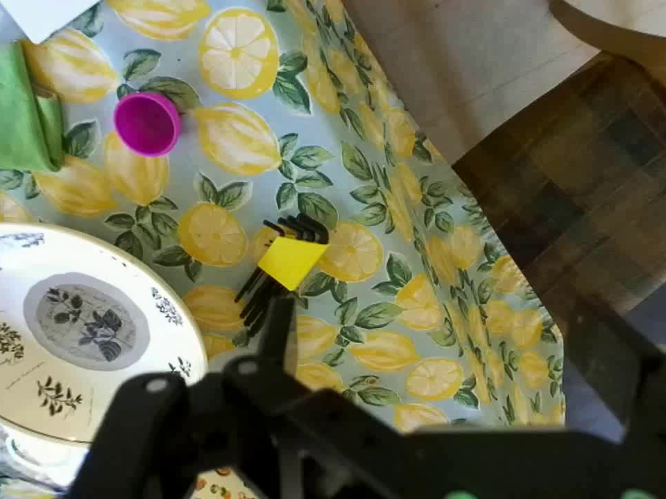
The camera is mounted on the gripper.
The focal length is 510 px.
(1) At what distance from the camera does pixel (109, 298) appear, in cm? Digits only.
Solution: 60.5
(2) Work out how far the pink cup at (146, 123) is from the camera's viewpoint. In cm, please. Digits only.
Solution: 49.8
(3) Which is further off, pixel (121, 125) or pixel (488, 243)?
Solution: pixel (488, 243)
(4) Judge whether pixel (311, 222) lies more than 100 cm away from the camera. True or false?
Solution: false
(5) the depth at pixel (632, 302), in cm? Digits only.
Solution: 95.7
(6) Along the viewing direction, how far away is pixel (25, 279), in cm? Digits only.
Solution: 58.6
